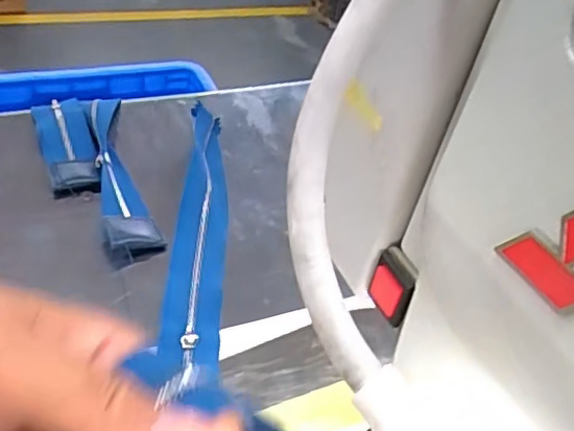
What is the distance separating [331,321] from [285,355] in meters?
0.214

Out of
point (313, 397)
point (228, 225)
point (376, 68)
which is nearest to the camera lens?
point (376, 68)

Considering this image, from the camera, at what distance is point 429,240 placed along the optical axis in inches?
6.73

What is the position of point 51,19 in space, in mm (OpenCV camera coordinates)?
(-851, -709, 2323)

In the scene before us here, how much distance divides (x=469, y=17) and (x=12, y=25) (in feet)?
8.149

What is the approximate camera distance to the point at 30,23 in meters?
2.311

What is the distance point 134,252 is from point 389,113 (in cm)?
23.5

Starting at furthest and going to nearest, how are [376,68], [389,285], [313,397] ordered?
[313,397], [389,285], [376,68]

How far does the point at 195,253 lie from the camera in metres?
0.391

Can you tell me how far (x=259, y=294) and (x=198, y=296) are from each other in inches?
1.37

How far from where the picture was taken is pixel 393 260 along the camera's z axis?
0.659 ft

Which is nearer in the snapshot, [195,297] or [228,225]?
[195,297]

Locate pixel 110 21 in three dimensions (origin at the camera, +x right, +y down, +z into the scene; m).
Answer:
(-0.670, -0.735, 2.434)

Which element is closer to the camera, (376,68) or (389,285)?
(376,68)

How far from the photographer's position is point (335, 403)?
0.328 meters

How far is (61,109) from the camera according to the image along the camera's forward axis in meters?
0.468

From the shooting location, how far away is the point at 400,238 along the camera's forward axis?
0.201 m

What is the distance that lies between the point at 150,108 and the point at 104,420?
1.265 ft

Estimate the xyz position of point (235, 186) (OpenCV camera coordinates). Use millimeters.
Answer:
(-36, -21, 454)

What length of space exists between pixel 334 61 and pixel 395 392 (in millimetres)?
70

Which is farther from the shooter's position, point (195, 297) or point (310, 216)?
point (195, 297)

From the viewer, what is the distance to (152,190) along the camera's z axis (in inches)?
16.60

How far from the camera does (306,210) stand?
13.7 cm
